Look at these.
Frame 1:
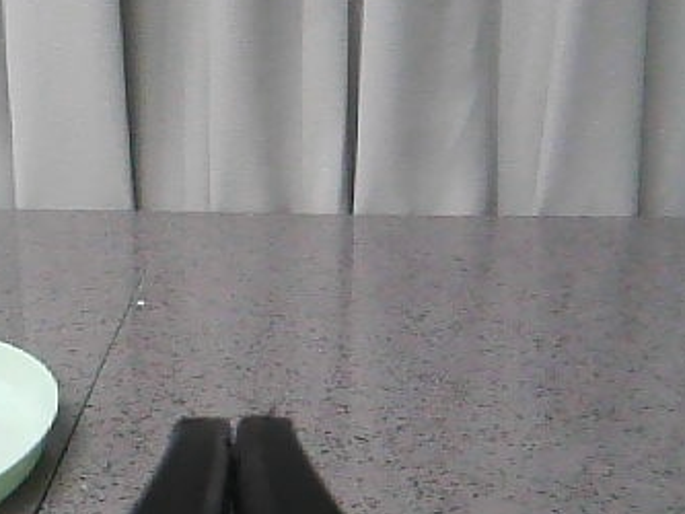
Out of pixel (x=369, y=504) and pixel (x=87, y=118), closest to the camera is pixel (x=369, y=504).
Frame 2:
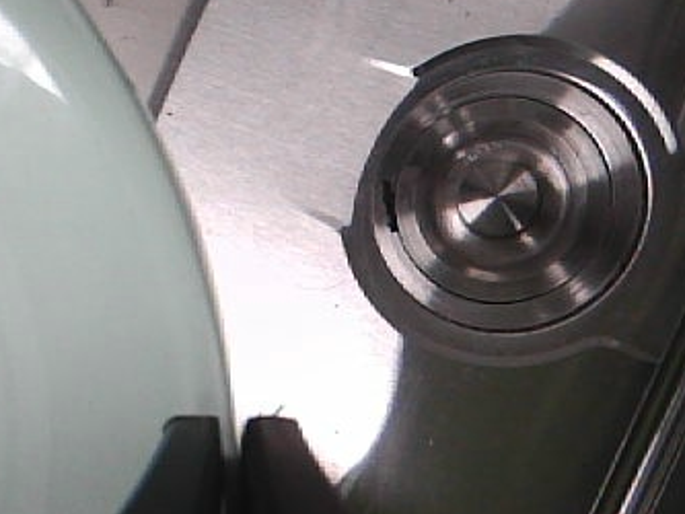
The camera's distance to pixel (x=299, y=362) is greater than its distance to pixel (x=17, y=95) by 315 mm.
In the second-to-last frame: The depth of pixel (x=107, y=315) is 563 mm.
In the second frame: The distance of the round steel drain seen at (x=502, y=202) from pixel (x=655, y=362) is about 87 mm.
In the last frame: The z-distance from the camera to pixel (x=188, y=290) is 124 mm.
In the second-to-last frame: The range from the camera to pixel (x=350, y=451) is 415 mm.
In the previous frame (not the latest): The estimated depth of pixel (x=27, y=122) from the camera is 751 mm.
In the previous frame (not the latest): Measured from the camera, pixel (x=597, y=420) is 453 mm away.
